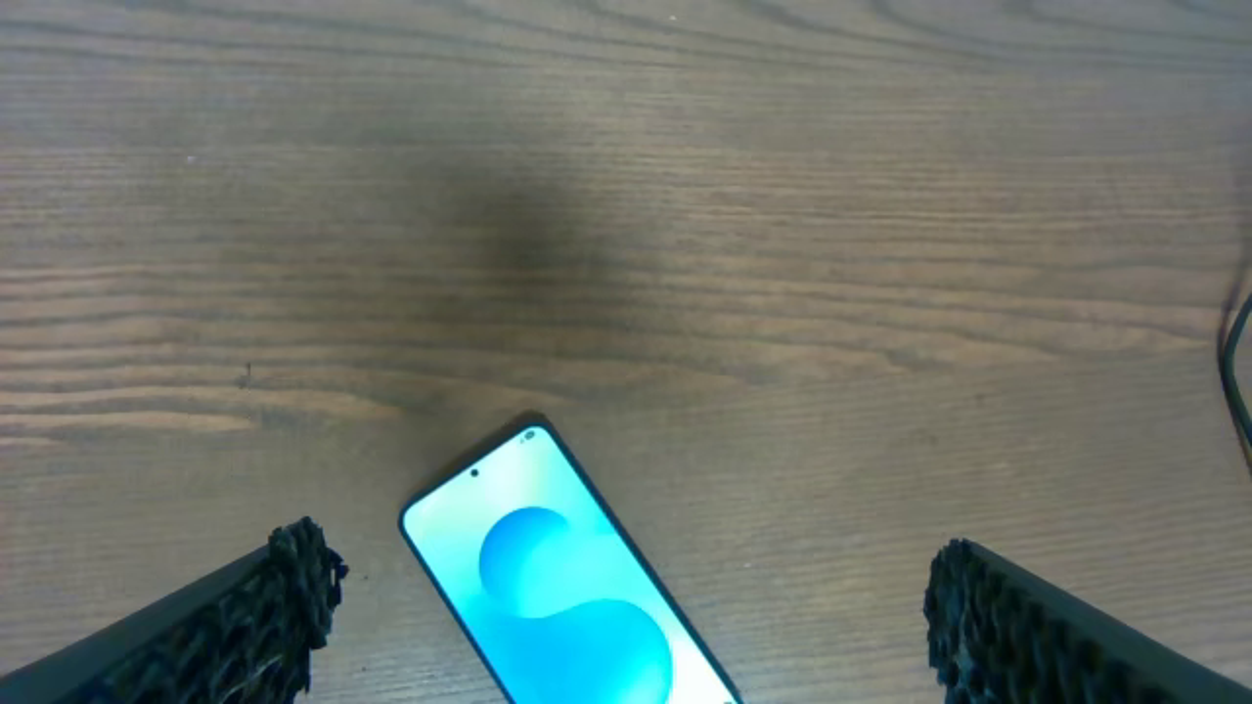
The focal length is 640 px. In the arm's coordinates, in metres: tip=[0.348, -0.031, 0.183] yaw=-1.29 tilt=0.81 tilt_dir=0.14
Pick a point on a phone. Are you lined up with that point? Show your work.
Phone: pixel (580, 632)
Where the gripper would land if lowered straight down: (559, 578)
Error right in the picture ≈ 0.009 m
Error up in the picture ≈ -0.021 m
Picture right, in the arm's axes = (cos(yaw), sin(yaw)) = (cos(-1.29), sin(-1.29)) = (0.277, -0.961)
Picture up, in the arm's axes = (-sin(yaw), cos(yaw)) = (0.961, 0.277)
Move = error right × picture right + error up × picture up = 0.009 × (0.277, -0.961) + (-0.021) × (0.961, 0.277) = (-0.018, -0.014) m
Goal = tip + move = (0.348, -0.031) + (-0.018, -0.014) = (0.330, -0.045) m
Length of the move = √((-0.018)² + (-0.014)²) = 0.023 m
Lined up (within 0.02 m)? 0.023 ≥ 0.02, so no
